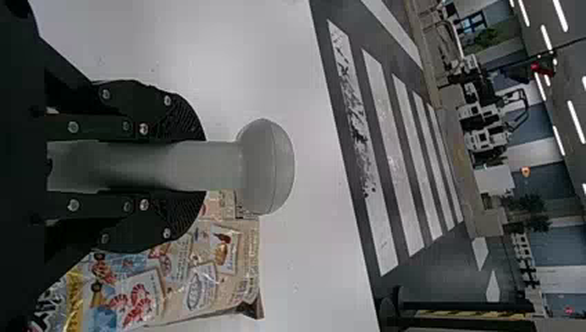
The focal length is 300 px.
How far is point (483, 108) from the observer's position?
8656mm

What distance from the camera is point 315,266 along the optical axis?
1.487 ft

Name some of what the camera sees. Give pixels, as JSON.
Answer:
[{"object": "scanner", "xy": [267, 166]}]

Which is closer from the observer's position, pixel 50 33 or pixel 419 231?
pixel 50 33

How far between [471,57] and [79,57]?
9791 millimetres

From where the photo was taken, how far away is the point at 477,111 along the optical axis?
26.266 feet

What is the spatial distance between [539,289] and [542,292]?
0.389ft

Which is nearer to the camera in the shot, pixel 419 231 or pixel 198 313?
pixel 198 313

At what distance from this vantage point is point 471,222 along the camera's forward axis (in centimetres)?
577.9

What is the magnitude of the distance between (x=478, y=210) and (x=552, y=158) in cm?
836.1

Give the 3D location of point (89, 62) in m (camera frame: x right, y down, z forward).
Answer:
(-0.190, -0.093, 0.270)

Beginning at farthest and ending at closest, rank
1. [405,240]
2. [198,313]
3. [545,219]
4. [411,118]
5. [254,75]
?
[545,219], [411,118], [405,240], [254,75], [198,313]

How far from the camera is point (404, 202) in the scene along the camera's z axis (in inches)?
123.80

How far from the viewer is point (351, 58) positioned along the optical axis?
2970 millimetres

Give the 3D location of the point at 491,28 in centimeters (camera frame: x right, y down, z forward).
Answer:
(792.7, -558.6, 1218.2)

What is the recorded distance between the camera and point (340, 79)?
2.629 m

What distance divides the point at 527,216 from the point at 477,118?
6.793 metres

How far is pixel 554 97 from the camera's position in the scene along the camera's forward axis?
9.758m
